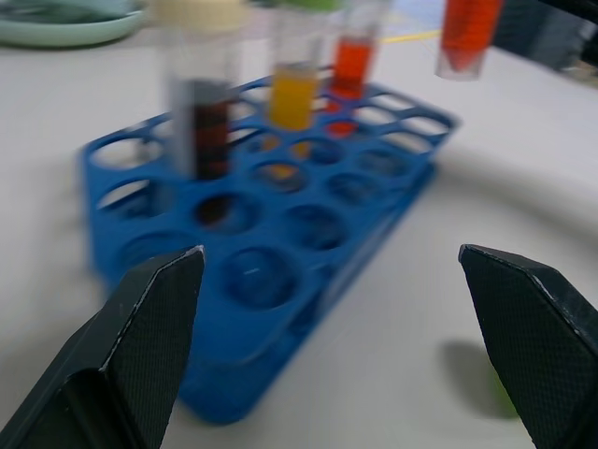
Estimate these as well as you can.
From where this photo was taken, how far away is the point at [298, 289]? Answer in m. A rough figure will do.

0.13 meters

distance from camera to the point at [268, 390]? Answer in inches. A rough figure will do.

6 inches

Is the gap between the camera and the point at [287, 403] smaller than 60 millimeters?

No

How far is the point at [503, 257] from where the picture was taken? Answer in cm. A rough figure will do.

8 centimeters

